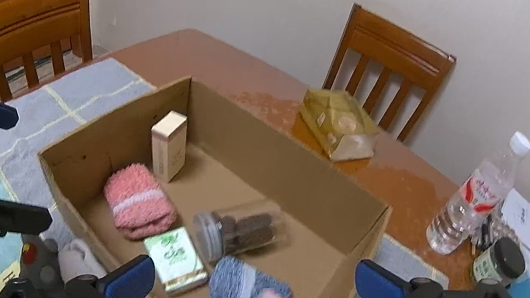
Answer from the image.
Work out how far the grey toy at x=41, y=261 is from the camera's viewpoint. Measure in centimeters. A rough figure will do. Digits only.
22
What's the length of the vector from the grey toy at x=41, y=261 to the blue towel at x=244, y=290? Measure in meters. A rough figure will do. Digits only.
0.19
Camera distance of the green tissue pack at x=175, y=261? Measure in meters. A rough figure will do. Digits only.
0.30
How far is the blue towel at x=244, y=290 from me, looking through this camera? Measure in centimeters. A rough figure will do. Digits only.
28
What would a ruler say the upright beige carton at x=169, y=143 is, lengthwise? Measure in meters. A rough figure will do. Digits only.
0.09
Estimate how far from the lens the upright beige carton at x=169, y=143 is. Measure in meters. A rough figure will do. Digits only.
0.35
